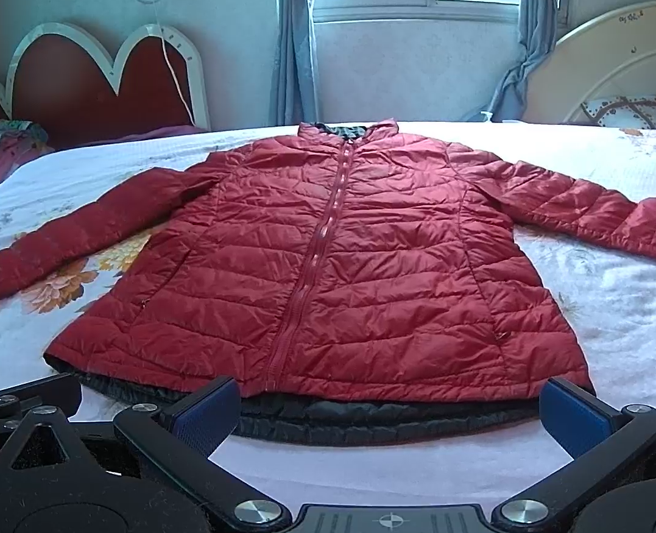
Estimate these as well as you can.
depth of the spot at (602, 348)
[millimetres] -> 374 millimetres or so.
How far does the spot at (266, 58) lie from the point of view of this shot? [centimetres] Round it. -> That's 160 centimetres.
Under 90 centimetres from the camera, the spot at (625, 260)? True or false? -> True
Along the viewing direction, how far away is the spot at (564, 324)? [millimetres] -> Estimated at 378 millimetres.
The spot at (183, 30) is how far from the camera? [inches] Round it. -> It's about 62 inches away.
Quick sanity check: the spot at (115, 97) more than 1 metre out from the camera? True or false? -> True
